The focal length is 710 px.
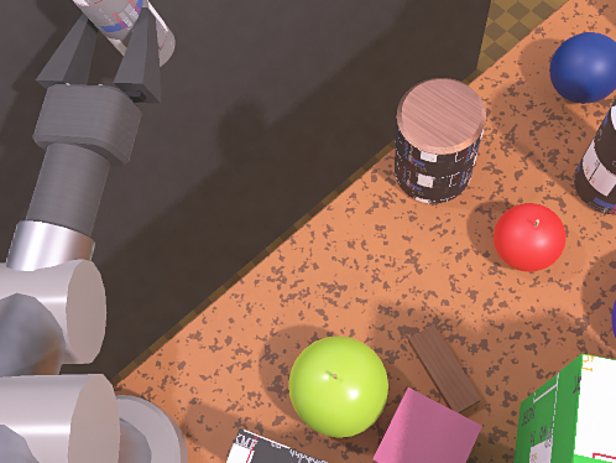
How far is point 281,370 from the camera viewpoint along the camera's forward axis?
64.6 centimetres

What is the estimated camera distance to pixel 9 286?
0.553 meters

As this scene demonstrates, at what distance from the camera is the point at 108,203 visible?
3.449ft

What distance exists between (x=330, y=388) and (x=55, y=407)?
0.734 feet

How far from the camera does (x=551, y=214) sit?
62.3cm

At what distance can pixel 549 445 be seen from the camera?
47.3cm

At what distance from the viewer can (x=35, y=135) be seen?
0.614 m

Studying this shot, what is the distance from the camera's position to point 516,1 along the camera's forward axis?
70.34 inches

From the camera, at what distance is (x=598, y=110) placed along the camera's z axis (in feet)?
2.337

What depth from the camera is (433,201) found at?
68.1 cm

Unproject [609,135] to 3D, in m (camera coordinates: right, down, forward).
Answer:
(0.241, -0.077, 0.581)

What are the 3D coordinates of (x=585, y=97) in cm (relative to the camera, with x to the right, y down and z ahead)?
(26.1, -12.6, 68.0)

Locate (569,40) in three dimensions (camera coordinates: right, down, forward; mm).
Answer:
(246, -180, 682)
